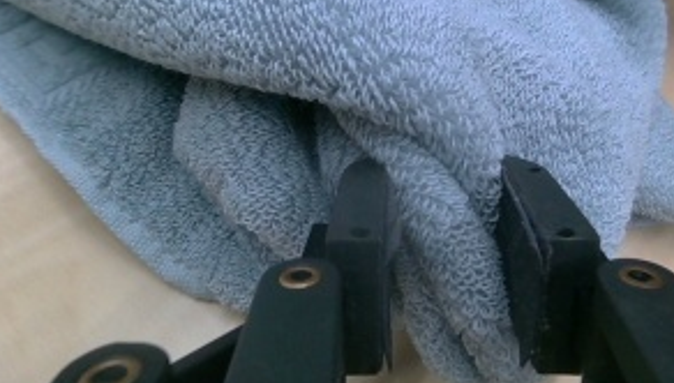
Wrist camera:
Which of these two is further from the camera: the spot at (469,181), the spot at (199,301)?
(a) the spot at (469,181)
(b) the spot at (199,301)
b
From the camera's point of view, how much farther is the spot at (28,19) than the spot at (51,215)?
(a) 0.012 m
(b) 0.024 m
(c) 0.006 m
b
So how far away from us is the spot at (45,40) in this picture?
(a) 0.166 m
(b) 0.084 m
a
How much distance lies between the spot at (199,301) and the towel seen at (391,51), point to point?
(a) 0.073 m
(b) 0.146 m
a
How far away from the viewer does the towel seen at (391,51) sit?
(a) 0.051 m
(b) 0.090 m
b
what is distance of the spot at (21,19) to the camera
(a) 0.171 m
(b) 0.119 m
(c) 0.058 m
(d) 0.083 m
a
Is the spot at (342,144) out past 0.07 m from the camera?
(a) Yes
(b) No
a
